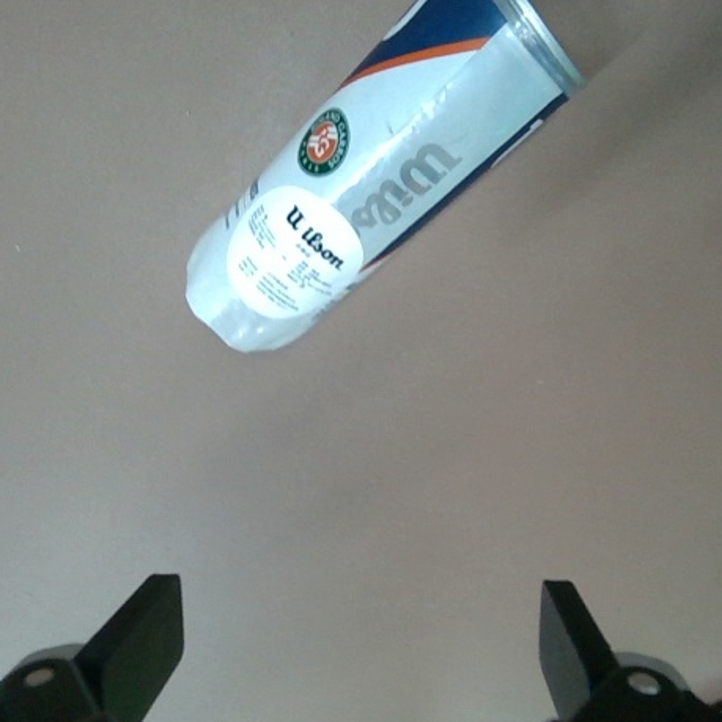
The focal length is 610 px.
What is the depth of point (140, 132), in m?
0.34
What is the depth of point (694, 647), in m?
0.48
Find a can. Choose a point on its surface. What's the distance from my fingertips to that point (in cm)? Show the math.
Where the fingertips would meet: pixel (363, 614), depth ~ 16.4 cm
Can: pixel (467, 74), depth ~ 23.5 cm
Ahead = object depth - fingertip depth = 23.5 - 16.4 = 7.1 cm
Right of the fingertips ~ 3.6 cm
Down from the fingertips ~ -18.2 cm
Straight-line distance = sqrt(ahead**2 + right**2 + down**2) = sqrt(7.1**2 + 3.6**2 + (-18.2)**2) = 19.9 cm
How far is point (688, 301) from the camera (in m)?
0.34
